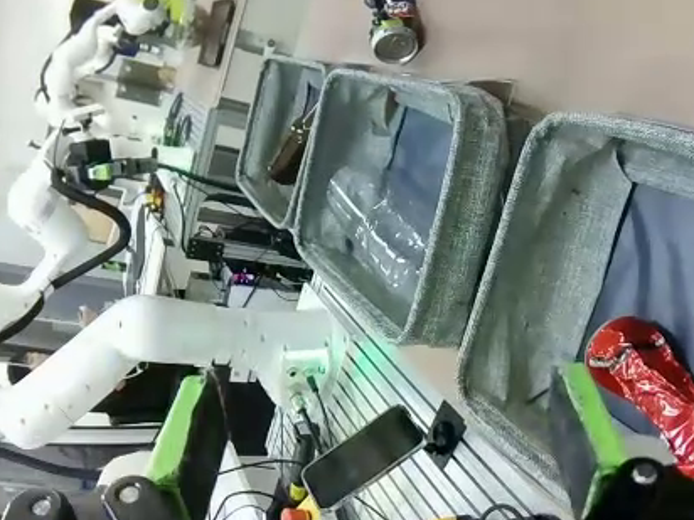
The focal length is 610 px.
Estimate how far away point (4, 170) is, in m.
5.019
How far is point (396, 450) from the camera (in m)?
0.728
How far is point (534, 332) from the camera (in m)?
0.462
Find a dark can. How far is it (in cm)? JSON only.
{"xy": [396, 34], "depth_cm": 70.1}
